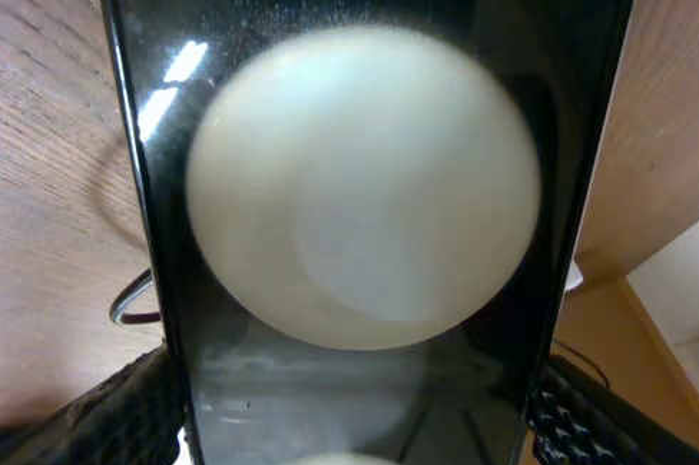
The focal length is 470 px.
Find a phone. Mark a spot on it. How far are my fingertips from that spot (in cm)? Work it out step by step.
Where the fingertips would meet: at (361, 377), depth ≈ 9.5 cm
Phone: at (417, 405), depth ≈ 9.5 cm
Forward = object depth - fingertip depth = 9.5 - 9.5 = 0.0 cm
Right of the fingertips ≈ 1.2 cm
Down from the fingertips ≈ 0.6 cm
Total distance = √(forward² + right² + down²) = √(0.0² + 1.2² + 0.6²) = 1.3 cm
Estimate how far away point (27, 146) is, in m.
0.125
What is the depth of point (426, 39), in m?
0.068
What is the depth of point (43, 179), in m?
0.138
